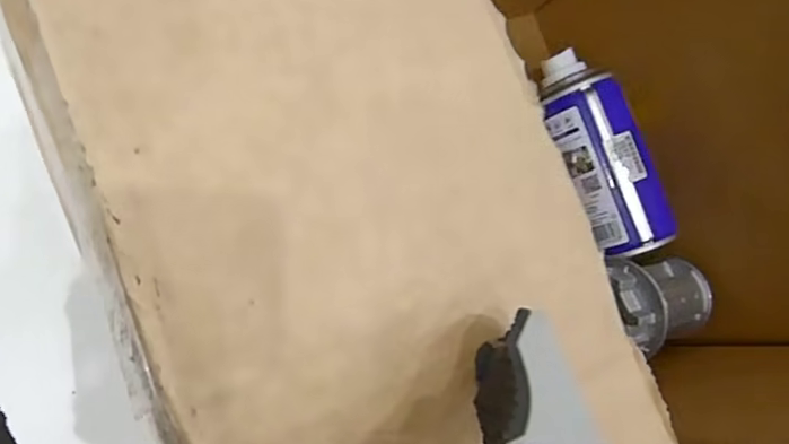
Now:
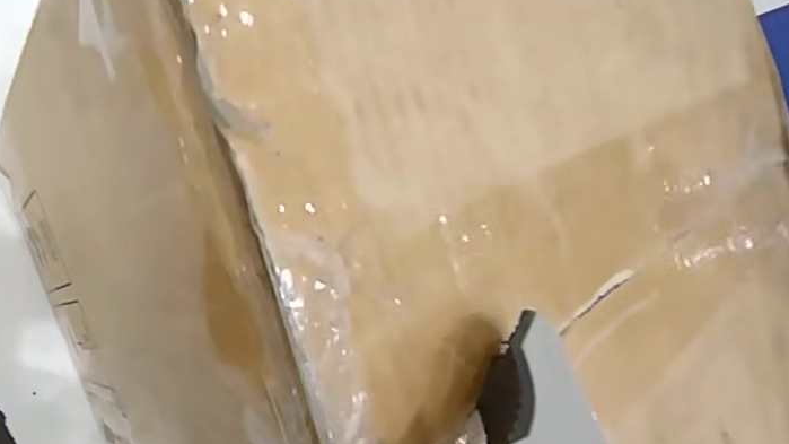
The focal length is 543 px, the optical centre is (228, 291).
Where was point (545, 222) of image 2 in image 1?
[455, 154]
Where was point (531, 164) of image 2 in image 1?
[425, 94]
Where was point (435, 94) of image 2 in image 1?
[269, 49]
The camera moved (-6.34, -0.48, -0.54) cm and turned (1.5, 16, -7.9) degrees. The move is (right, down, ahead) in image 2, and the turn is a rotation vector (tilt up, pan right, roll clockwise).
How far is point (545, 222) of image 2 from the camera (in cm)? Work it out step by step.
In image 1: (455, 154)
Lens distortion: small
Corrected for the turn = (455, 154) rotated by (-1.5, -16, 7.9) degrees = (305, 199)
Shift in x = 305 - 545 = -240 px
Pixels from centre = 305 - 228 = 77 px
Depth = (focal length · move right - pixels from centre · move ahead) / shift = (543 · (-6.34) - 77 · (-0.54)) / (-240) = (-3442.62 - (-41.58)) / (-240) = -3401.04 / (-240) = 14.2 cm
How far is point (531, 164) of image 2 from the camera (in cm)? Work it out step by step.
In image 1: (425, 94)
Lens distortion: small
Corrected for the turn = (425, 94) rotated by (-1.5, -16, 7.9) degrees = (287, 139)
Shift in x = 287 - 531 = -244 px
Pixels from centre = 287 - 228 = 59 px
Depth = (focal length · move right - pixels from centre · move ahead) / shift = (543 · (-6.34) - 59 · (-0.54)) / (-244) = (-3442.62 - (-31.86)) / (-244) = -3410.76 / (-244) = 14.0 cm
